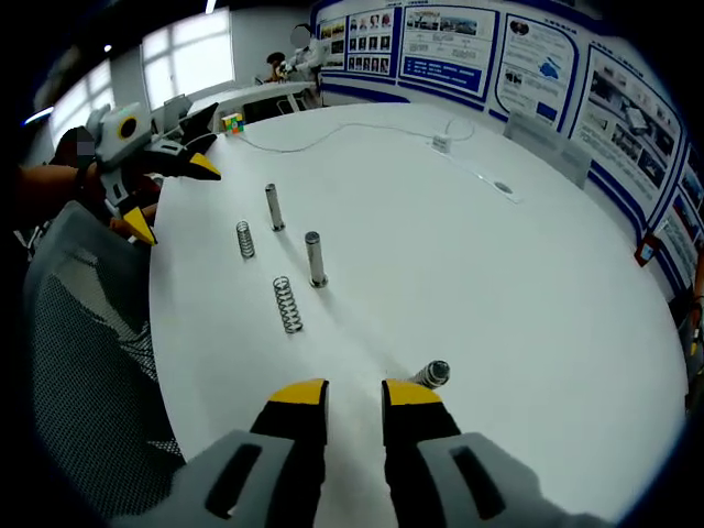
**Could you figure out which of point (336, 120) and point (367, 275) is farther away?**
Point (336, 120).

**Does point (506, 158) or point (387, 195) sit farther from the camera?**
Point (506, 158).

**please estimate depth for point (350, 206)
Answer in centimeters.**
About 29.3 cm.

**I want to know how far point (299, 218) is from the camera. Answer in centimeters.**
About 27.5 cm.

**Checking: how far is point (327, 185) from my camera right now? Answer in centimeters.**
About 32.5 cm.

**Distance, point (367, 275) to point (350, 206)? Answer in centimeters.**
About 11.4 cm.

